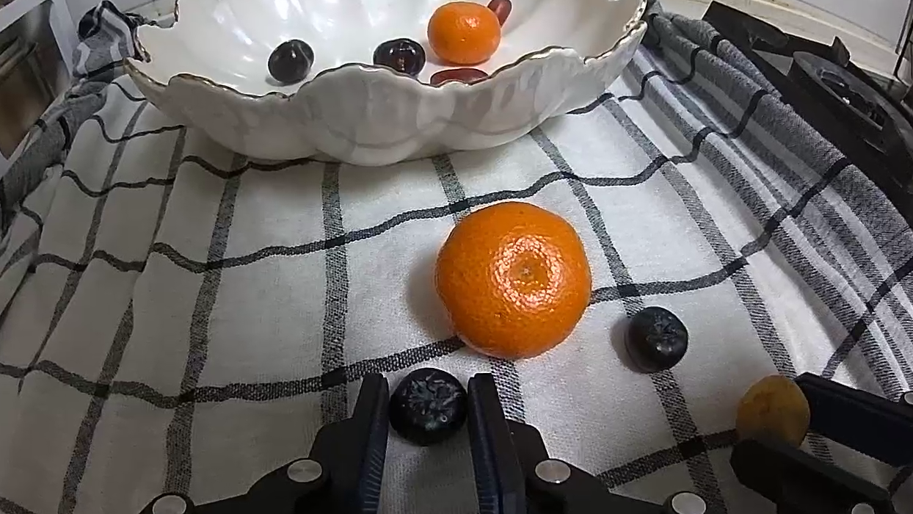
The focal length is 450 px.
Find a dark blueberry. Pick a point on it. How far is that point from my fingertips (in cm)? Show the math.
Where the fingertips would meet: pixel (426, 388), depth ≈ 13.1 cm
Dark blueberry: pixel (428, 407), depth ≈ 11.7 cm
Ahead = object depth - fingertip depth = 11.7 - 13.1 = -1.4 cm
Right of the fingertips ≈ 0.1 cm
Down from the fingertips ≈ 0.2 cm
Straight-line distance = sqrt(ahead^2 + right^2 + down^2) = sqrt((-1.4)^2 + 0.1^2 + 0.2^2) = 1.4 cm
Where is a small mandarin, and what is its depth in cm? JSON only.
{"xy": [465, 31], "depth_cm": 23.4}
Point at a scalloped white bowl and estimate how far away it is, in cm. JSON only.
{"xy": [358, 118], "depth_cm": 13.8}
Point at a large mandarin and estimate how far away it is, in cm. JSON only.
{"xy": [512, 279], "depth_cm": 11.8}
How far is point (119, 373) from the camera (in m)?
0.133
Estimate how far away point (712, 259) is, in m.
0.159
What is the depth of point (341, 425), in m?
0.096
